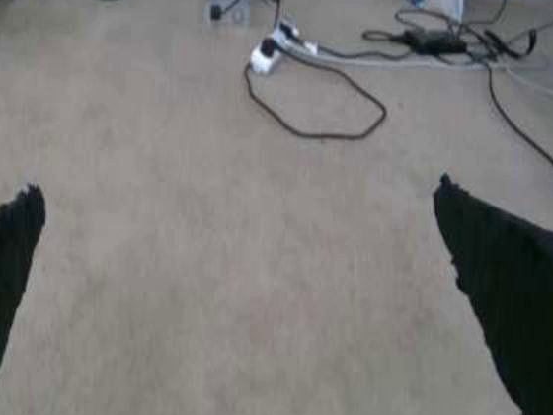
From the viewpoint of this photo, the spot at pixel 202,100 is 107.6 centimeters away.
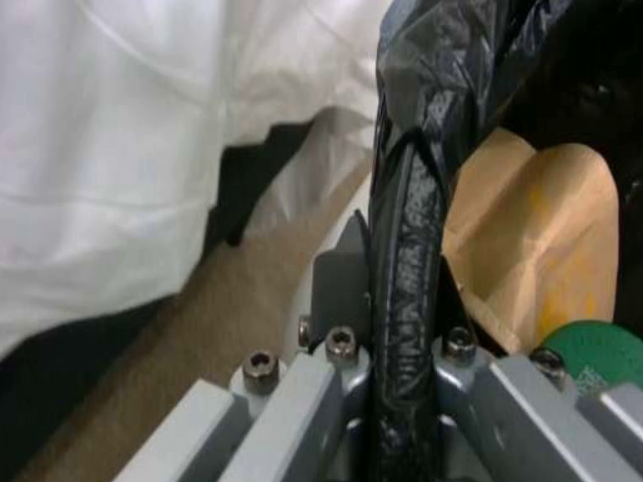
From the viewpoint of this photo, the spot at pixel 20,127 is 12.8 centimeters away.
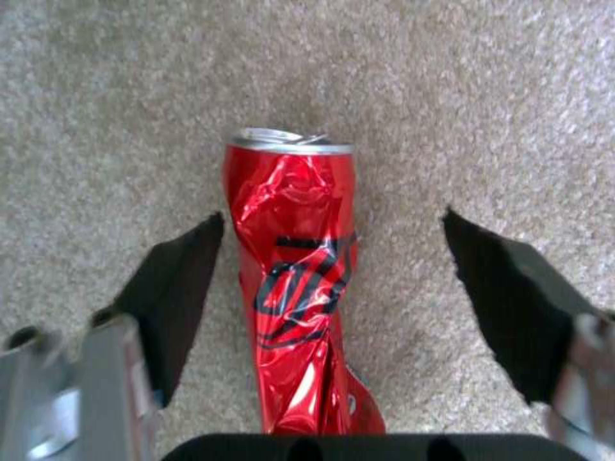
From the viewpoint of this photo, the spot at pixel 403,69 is 14.3 centimeters away.
